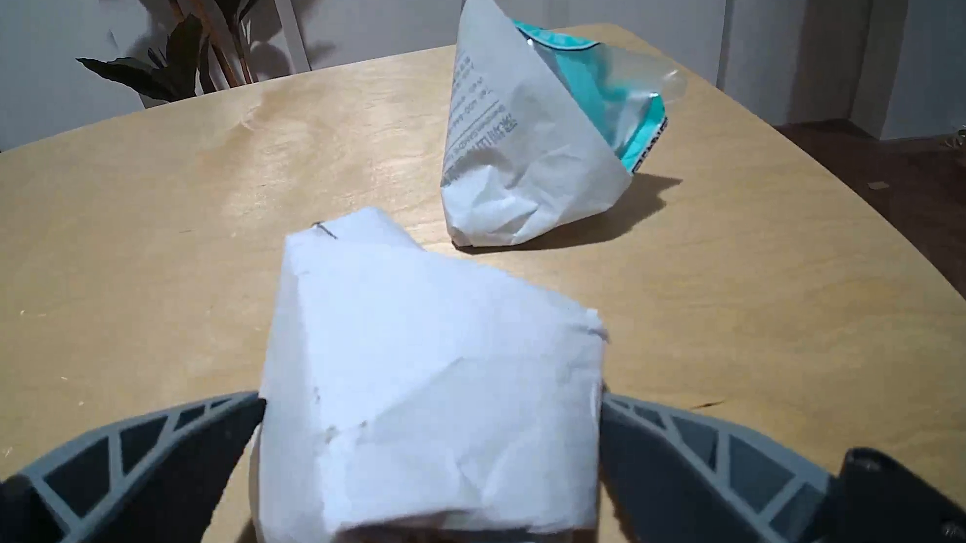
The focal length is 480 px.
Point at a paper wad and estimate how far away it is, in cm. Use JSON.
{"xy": [431, 387], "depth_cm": 9.1}
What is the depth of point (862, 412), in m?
0.110
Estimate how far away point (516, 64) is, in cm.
16.5
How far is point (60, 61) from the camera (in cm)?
141.8
